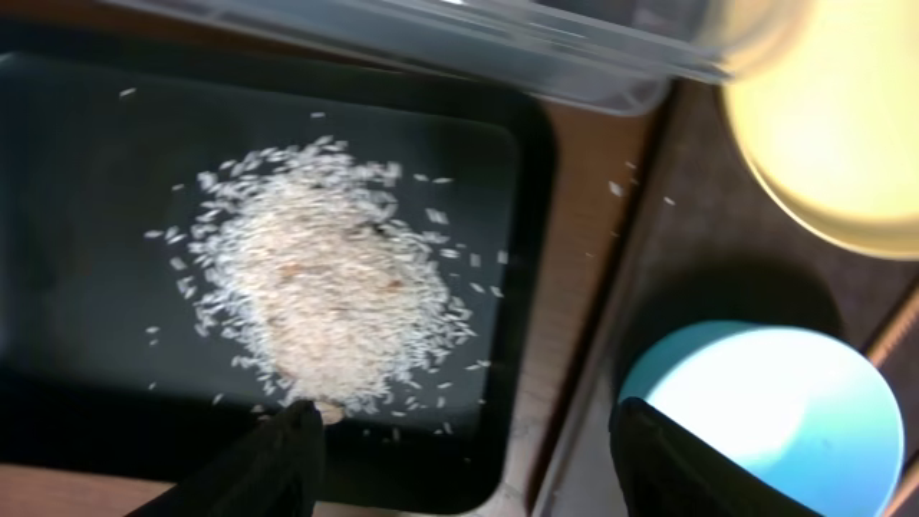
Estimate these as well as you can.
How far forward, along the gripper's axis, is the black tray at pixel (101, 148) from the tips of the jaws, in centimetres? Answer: 14.6
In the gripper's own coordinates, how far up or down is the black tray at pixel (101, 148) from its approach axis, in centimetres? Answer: up: 2.4
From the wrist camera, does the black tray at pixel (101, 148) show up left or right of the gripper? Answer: left
